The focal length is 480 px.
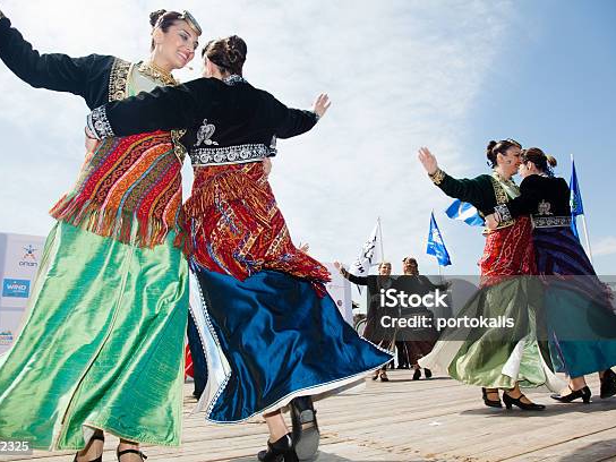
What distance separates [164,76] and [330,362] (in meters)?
1.43

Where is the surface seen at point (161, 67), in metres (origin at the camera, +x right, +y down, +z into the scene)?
(-0.66, -0.74, 2.16)

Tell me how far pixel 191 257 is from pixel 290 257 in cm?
43

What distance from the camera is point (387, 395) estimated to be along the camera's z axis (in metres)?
4.82

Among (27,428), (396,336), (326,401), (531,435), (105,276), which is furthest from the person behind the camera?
(396,336)

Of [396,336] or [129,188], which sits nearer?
[129,188]

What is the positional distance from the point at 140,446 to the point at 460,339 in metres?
2.47

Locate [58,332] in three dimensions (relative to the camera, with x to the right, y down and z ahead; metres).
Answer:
(-0.87, 0.35, 1.67)

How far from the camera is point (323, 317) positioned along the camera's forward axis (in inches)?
82.3

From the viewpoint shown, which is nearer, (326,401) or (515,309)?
(515,309)

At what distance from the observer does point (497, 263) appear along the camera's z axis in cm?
377

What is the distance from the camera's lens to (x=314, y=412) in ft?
6.15

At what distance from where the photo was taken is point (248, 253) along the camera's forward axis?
6.72 ft

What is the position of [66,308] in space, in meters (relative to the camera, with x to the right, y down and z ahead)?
(-0.86, 0.28, 1.71)

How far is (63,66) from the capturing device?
1966 mm

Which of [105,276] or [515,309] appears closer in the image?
[105,276]

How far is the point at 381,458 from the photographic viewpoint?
2.02 meters

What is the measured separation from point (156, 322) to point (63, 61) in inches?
45.2

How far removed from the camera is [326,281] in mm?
2137

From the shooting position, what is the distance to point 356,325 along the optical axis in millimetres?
12447

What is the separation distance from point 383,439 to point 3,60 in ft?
7.77

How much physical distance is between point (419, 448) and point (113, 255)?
1547 millimetres

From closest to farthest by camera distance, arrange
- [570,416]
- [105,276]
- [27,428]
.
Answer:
[27,428] → [105,276] → [570,416]
